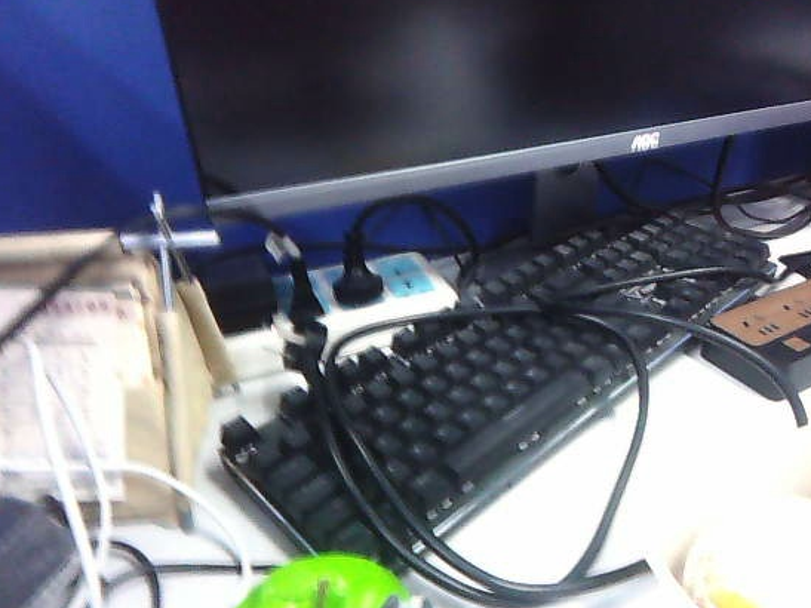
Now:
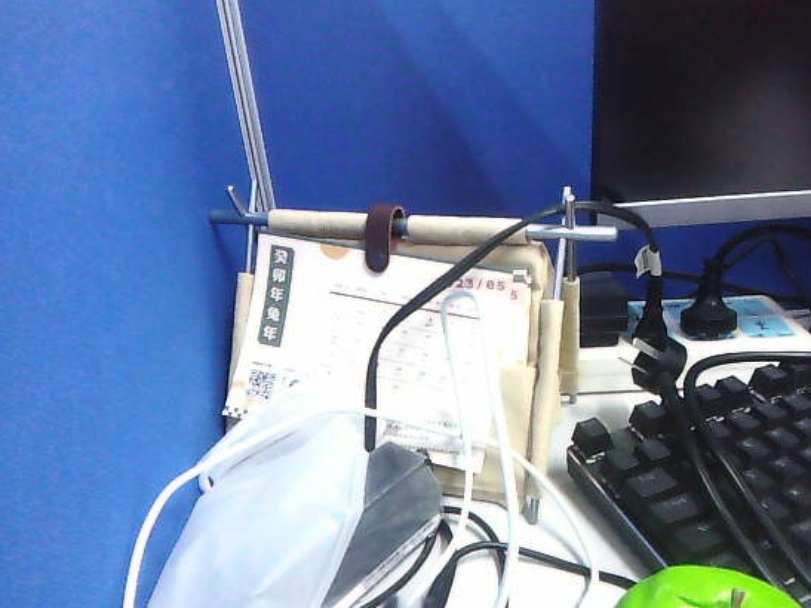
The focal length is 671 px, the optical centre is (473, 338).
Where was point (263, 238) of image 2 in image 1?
out of view
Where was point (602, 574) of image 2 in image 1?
[254, 568]
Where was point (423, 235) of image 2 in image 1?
[5, 260]
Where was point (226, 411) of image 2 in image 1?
out of view
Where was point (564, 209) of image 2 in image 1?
[156, 220]
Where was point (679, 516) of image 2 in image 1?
[316, 499]
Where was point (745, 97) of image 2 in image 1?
[332, 85]
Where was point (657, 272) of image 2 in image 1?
[295, 252]
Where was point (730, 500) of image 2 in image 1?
[360, 472]
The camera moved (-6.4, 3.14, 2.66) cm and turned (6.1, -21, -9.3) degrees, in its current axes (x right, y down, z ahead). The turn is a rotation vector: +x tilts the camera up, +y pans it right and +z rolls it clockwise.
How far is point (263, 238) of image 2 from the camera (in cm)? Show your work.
Match in image 1: out of view, so can't triangulate
Depth by eye ≈ 40.2 cm
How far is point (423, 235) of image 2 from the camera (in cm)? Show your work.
Match in image 1: (5, 260)
Lens distortion: small
With the camera's turn undone = (5, 260) rotated by (-6.1, 21, 9.3) degrees = (319, 294)
Disparity in x = 319 − 423 = -104 px
Pixels from centre = 319 − 473 = -154 px
Depth = (focal length × move right − pixels from centre × move ahead) / disparity = (671 × (-6.4) − (-154) × 2.66) / (-104) = (-4294.4 − (-409.64)) / (-104) = -3884.76 / (-104) = 37.4 cm
